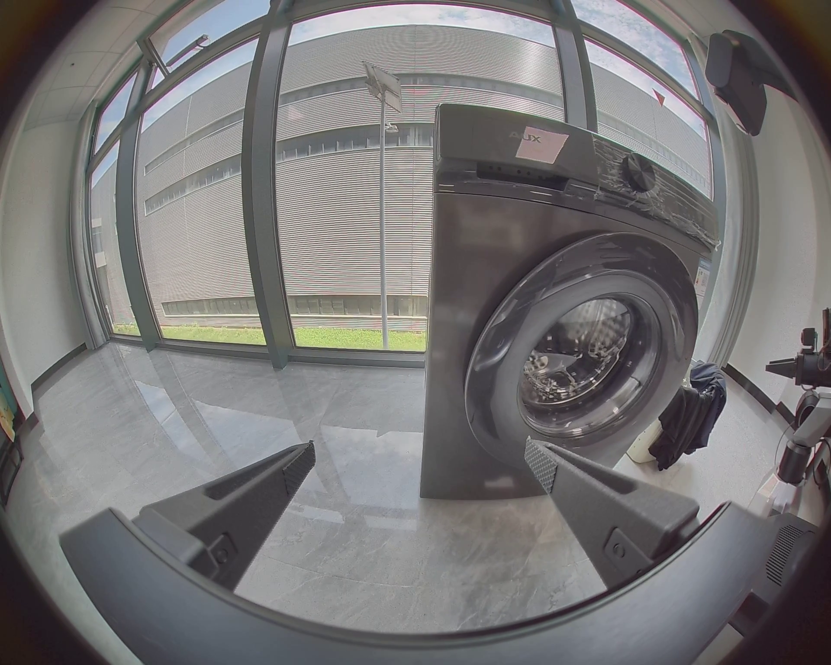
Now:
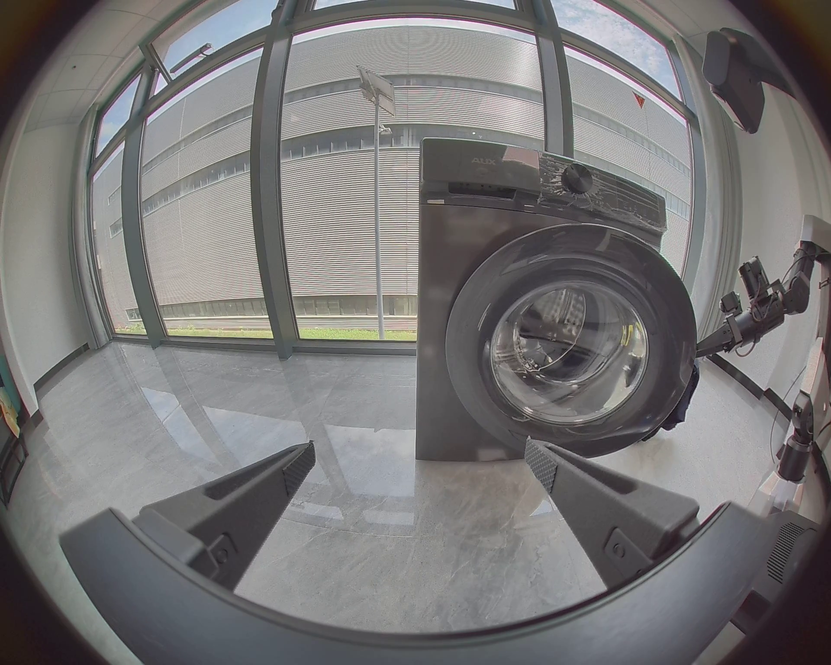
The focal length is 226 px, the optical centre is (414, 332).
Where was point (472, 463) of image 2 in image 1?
[483, 500]
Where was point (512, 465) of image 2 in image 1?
[528, 503]
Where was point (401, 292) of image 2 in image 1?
[406, 293]
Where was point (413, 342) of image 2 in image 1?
[419, 350]
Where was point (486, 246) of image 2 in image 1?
[525, 254]
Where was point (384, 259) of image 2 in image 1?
[389, 259]
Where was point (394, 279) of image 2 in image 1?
[398, 278]
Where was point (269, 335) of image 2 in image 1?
[263, 342]
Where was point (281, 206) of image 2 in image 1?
[277, 204]
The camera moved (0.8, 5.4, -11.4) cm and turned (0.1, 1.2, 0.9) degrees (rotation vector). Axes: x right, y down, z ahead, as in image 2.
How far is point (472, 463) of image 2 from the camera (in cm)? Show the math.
Match in image 1: (483, 500)
Lens distortion: too large to triangulate
Estimated depth ~ 66.0 cm
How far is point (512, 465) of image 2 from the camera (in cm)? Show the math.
Match in image 1: (528, 503)
Lens distortion: too large to triangulate
Estimated depth ~ 64.4 cm
